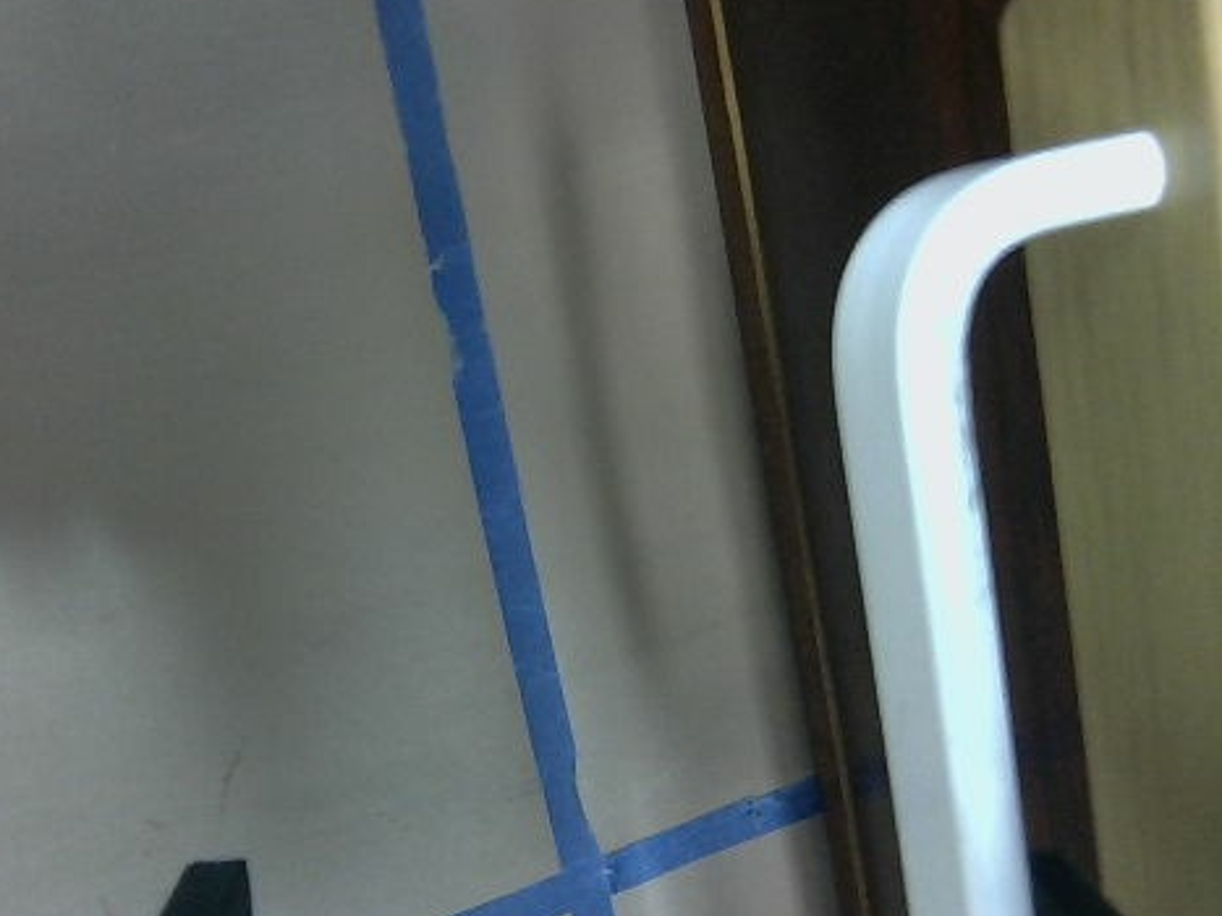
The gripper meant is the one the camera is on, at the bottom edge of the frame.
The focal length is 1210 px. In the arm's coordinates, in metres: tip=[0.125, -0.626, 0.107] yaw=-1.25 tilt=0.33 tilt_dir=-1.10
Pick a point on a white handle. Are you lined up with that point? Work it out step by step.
White handle: at (922, 260)
Spot straight below the gripper: (420, 682)
Gap right in the picture ≈ 0.026 m
Gap up in the picture ≈ 0.079 m
Picture right, in the arm's axes = (cos(yaw), sin(yaw)) = (cos(-1.25), sin(-1.25)) = (0.315, -0.949)
Picture up, in the arm's axes = (-sin(yaw), cos(yaw)) = (0.949, 0.315)
Move = gap right × picture right + gap up × picture up = 0.026 × (0.315, -0.949) + 0.079 × (0.949, 0.315) = (0.083, 0.000) m
Target = tip + move = (0.125, -0.626) + (0.083, 0.000) = (0.208, -0.626) m
Distance to move = √(0.083² + 0.000²) = 0.083 m
Lined up (within 0.02 m)? 0.083 ≥ 0.02, so no
